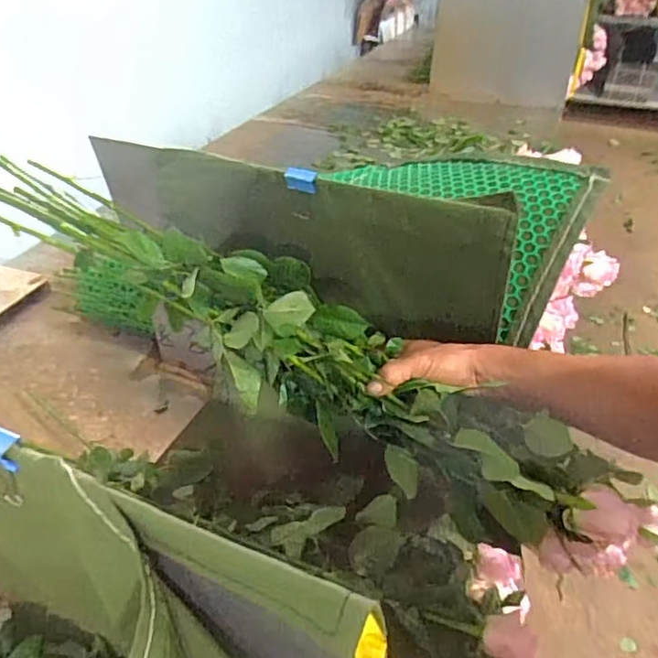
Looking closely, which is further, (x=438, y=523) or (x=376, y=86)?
(x=376, y=86)

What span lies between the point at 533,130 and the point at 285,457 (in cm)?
143.5

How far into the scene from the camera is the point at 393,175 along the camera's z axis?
2.753 ft

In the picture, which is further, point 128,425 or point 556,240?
point 128,425

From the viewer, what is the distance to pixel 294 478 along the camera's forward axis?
2.539 feet

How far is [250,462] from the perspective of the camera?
0.79 m

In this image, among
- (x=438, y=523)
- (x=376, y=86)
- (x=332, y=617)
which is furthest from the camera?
(x=376, y=86)

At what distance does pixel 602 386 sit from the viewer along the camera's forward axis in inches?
21.72

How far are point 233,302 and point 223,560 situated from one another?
1.192 feet

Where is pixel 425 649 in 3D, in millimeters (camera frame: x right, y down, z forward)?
(91, 305, 579)

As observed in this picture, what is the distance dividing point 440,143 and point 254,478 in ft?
4.16

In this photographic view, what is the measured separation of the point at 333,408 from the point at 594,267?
48.7 centimetres

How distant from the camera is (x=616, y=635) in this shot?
136.6cm

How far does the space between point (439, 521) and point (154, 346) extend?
542mm

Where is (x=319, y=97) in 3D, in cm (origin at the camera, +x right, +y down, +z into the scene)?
(-3.2, -79.6, 203.5)

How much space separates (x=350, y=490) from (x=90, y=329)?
0.56 meters

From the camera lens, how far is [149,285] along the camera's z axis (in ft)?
2.15

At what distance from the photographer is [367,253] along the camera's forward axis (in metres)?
0.67

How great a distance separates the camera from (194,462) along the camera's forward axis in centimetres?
72.0

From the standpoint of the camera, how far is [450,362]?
0.59 metres

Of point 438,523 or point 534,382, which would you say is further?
point 438,523

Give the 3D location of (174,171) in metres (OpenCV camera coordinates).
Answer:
(-0.177, -0.180, 0.674)

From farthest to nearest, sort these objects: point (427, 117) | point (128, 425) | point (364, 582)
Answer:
point (427, 117) > point (128, 425) > point (364, 582)
